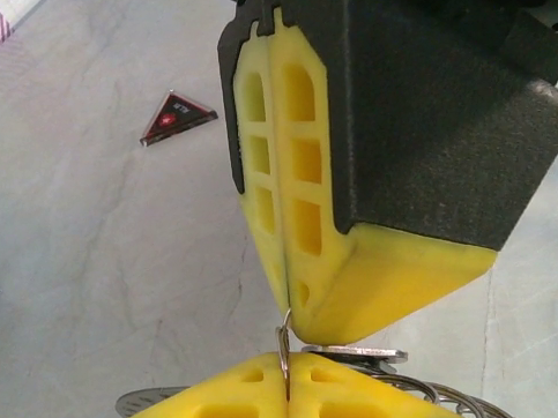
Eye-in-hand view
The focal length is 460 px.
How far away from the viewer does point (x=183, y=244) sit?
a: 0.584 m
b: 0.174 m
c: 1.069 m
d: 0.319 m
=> d
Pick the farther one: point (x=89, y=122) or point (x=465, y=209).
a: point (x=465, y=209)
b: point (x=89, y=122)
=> b
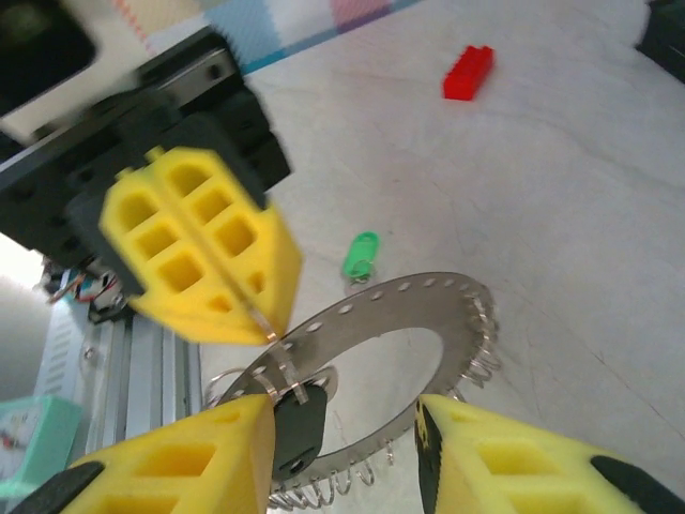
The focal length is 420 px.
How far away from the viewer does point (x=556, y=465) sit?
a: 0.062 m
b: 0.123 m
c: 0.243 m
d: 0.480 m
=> a
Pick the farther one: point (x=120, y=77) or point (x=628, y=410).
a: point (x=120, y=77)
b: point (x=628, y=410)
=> b
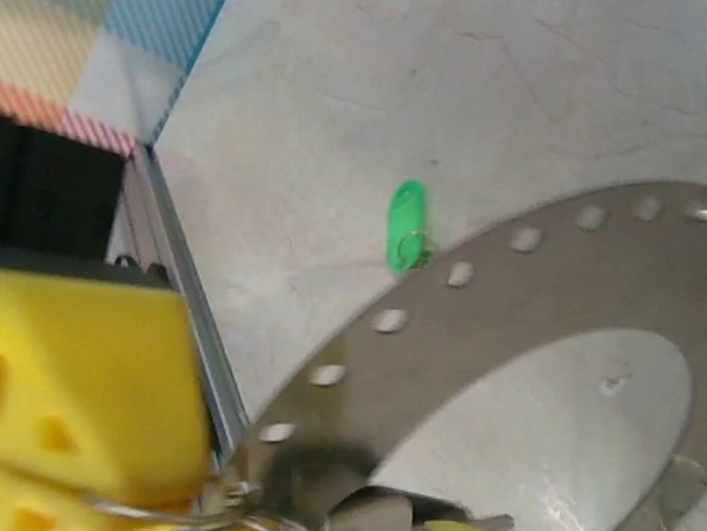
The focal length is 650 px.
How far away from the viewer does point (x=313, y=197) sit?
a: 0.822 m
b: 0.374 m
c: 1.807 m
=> b
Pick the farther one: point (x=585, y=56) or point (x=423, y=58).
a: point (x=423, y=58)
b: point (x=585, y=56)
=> a
